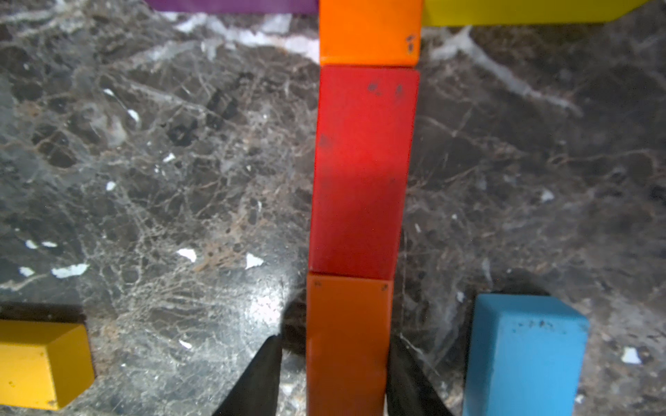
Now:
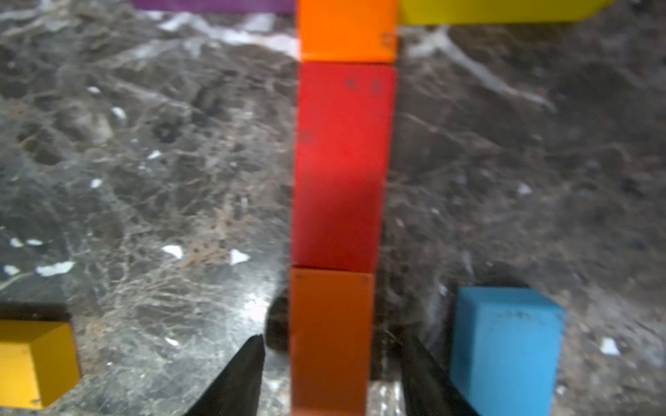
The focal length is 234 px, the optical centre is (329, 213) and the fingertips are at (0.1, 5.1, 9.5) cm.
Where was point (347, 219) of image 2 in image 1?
[368, 226]
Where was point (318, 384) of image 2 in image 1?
[334, 388]
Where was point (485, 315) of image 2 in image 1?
[505, 324]
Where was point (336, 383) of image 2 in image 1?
[353, 389]
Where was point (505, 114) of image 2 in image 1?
[528, 118]
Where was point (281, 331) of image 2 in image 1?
[296, 335]
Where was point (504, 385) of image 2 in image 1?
[523, 394]
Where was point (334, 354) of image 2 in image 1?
[352, 360]
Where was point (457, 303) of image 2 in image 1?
[475, 310]
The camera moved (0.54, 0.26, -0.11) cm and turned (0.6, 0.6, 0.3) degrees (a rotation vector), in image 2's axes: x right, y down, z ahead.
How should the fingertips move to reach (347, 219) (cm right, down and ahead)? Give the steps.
Match in image 1: (368, 226)
Lens distortion: small
Without the rotation = (368, 226) rotated by (-0.6, -0.6, -0.3) degrees = (366, 228)
Parallax in x = 366 - 347 = 19 px
Pixels from centre = 366 - 329 = 37 px
Depth = (focal length * move right - pixels from centre * move ahead) / parallax = (234 * 0.54 - 37 * (-0.11)) / 19 = (126.36 - (-4.07)) / 19 = 130.43 / 19 = 6.9 cm
Right of the camera = (x - centre x) * depth / focal length = (347 - 329) * 6.9 / 234 = 0.5 cm
Down from the camera = (y - centre y) * depth / focal length = (219 - 213) * 6.9 / 234 = 0.2 cm
From the fingertips = (right, down, depth) - fingertips = (0.5, 0.2, 6.9) - (0.1, 5.1, 9.5) = (0.4, -4.9, -2.6) cm
Is that point where the fingertips would close? no
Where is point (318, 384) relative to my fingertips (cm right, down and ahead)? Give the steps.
Match in image 1: (334, 388)
Lens distortion: small
Without the rotation = (334, 388) rotated by (-0.6, -0.6, -0.3) degrees = (333, 392)
Parallax in x = 333 - 318 = 15 px
Pixels from centre = 333 - 329 = 4 px
Depth = (focal length * move right - pixels from centre * move ahead) / parallax = (234 * 0.54 - 4 * (-0.11)) / 15 = (126.36 - (-0.44)) / 15 = 126.8 / 15 = 8.5 cm
Right of the camera: about -0.4 cm
Down from the camera: about 5.8 cm
From the fingertips = (right, down, depth) - fingertips = (-0.4, 5.8, 8.5) - (0.1, 5.1, 9.5) = (-0.5, 0.7, -1.0) cm
Is that point where the fingertips would close? yes
